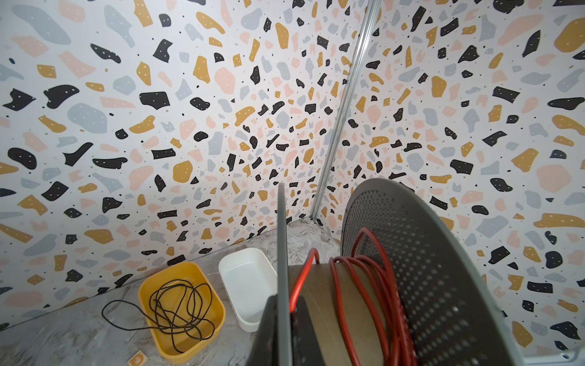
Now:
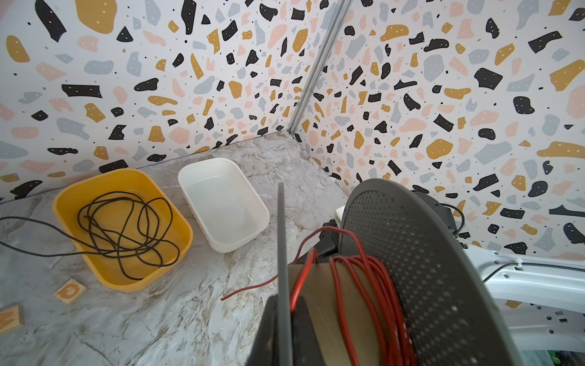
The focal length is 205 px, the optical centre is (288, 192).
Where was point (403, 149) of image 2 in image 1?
hidden
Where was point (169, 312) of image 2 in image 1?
out of view
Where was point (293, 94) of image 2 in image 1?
[309, 189]
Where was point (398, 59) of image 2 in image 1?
[386, 158]
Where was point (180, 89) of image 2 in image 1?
[224, 202]
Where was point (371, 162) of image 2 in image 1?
hidden
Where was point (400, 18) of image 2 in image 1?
[380, 132]
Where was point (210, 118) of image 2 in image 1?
[245, 217]
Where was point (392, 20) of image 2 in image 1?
[375, 134]
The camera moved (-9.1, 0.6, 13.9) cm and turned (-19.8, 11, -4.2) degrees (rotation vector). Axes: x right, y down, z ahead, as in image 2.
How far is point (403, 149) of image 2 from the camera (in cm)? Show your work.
In image 1: hidden, so can't triangulate
Depth ≈ 69.9 cm
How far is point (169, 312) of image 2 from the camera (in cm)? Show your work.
In image 1: out of view, so can't triangulate
Depth ≈ 40.2 cm
